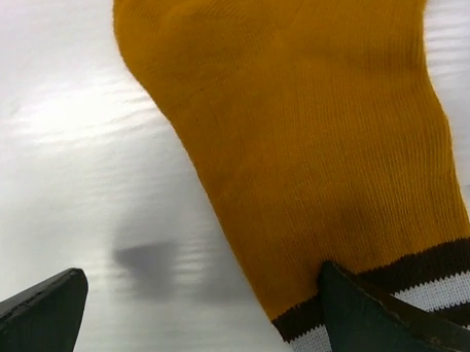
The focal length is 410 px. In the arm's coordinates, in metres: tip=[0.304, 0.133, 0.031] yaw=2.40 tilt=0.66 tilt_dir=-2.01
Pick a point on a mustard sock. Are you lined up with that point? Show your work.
Mustard sock: at (317, 107)
Where the gripper would land if lowered straight down: (206, 269)
Offset right in the image: about 0.039 m
Offset up in the image: about 0.058 m
Image right, in the arm's axes = (cos(yaw), sin(yaw)) = (cos(2.40), sin(2.40)) = (-0.737, 0.675)
Image up, in the arm's axes = (-sin(yaw), cos(yaw)) = (-0.675, -0.737)
Move = offset right * image right + offset up * image up = 0.039 * (-0.737, 0.675) + 0.058 * (-0.675, -0.737) = (-0.068, -0.016) m
New position = tip + move = (0.304, 0.133) + (-0.068, -0.016) = (0.236, 0.117) m
Length of the move = sqrt((-0.068)^2 + (-0.016)^2) = 0.070 m
Lined up (within 0.02 m)? 0.070 >= 0.02, so no
